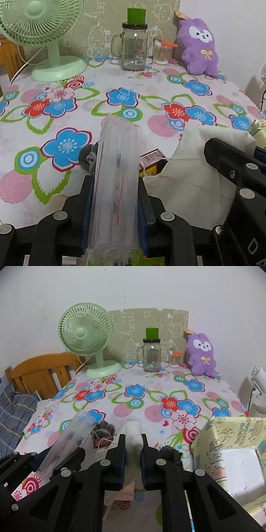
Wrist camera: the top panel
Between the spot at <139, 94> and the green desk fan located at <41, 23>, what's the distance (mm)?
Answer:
284 mm
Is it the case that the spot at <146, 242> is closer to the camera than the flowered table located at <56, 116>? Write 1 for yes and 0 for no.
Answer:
1
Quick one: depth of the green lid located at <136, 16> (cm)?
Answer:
43.4 cm
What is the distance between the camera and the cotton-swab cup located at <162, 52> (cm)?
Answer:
56.2 cm
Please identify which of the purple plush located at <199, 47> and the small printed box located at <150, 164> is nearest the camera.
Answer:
The small printed box
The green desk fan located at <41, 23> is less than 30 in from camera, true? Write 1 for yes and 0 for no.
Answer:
1
